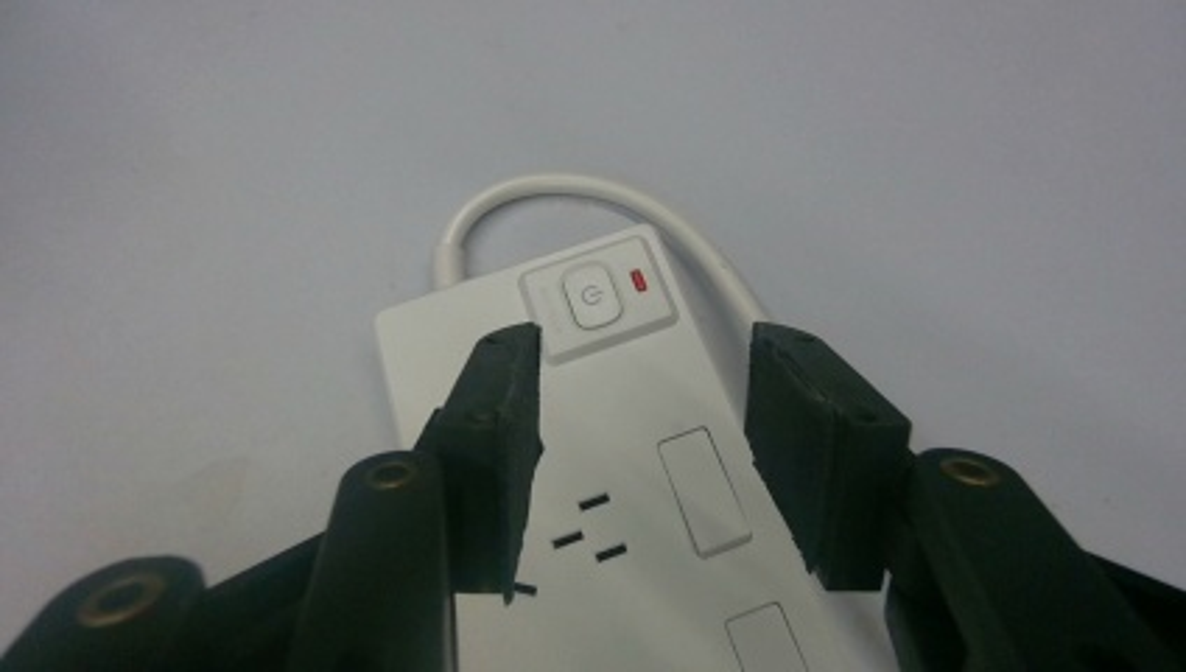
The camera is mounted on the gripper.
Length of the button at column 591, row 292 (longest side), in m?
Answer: 0.019 m, roughly.
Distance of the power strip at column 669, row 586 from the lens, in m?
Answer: Around 0.142 m.
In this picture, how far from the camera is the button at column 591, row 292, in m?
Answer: The button at column 591, row 292 sits about 0.167 m away.
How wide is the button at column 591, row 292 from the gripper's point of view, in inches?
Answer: It's about 0.5 in across.
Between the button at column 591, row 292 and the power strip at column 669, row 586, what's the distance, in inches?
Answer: Best guess: 3.0 in.
